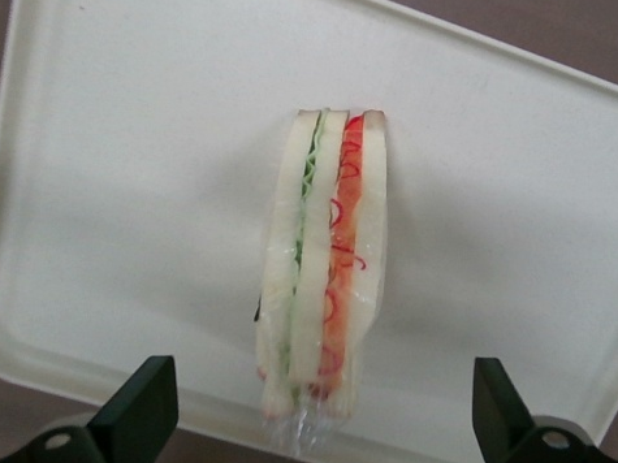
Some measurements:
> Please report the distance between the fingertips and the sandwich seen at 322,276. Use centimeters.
4.7 cm.
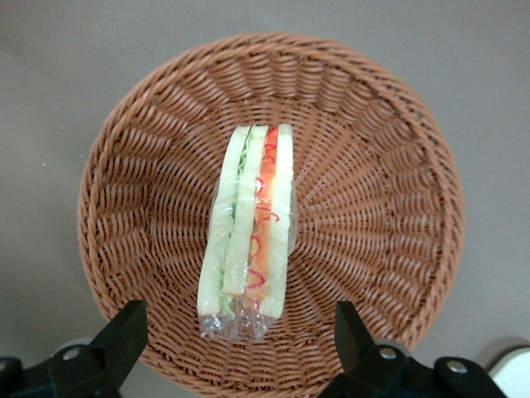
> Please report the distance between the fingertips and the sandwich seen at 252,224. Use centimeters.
5.3 cm.
